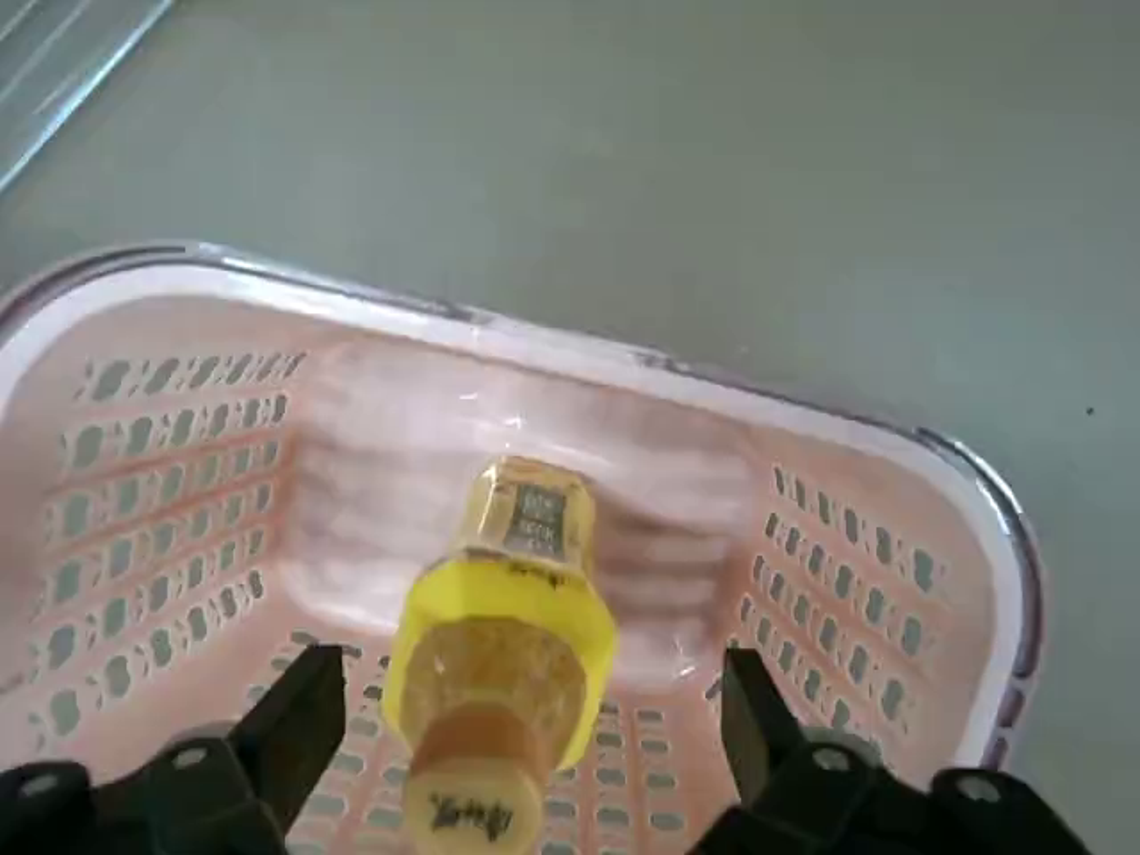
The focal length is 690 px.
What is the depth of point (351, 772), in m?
0.27
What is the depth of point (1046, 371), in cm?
35.4
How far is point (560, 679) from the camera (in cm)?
17.2
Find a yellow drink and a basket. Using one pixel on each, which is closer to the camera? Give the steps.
Yellow drink: at (499, 651), depth ≈ 17.1 cm
Basket: at (891, 517), depth ≈ 22.1 cm
Comparison: 17.1 < 22.1
Closer: yellow drink
